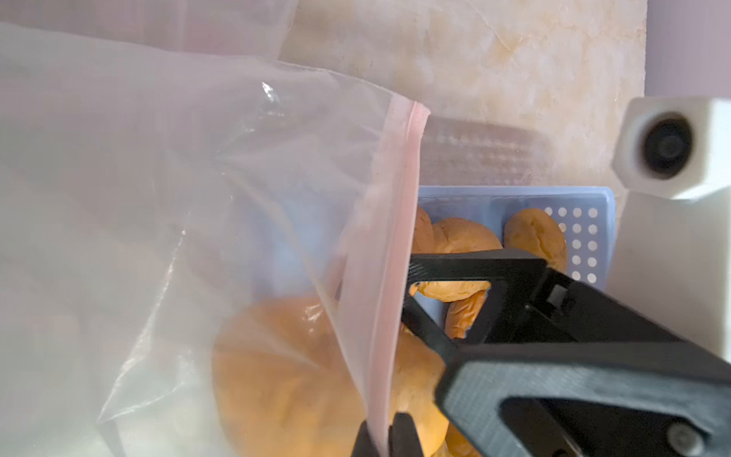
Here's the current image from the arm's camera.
Q1. which of the surface at (326, 10) and the surface at (597, 73) does the camera see from farther away
A1. the surface at (597, 73)

Q2. which of the surface at (488, 419) and the surface at (688, 137) does the camera see from farther away
A2. the surface at (688, 137)

Q3. which of the surface at (531, 180) and the surface at (630, 135) does the camera see from farther away
A3. the surface at (531, 180)

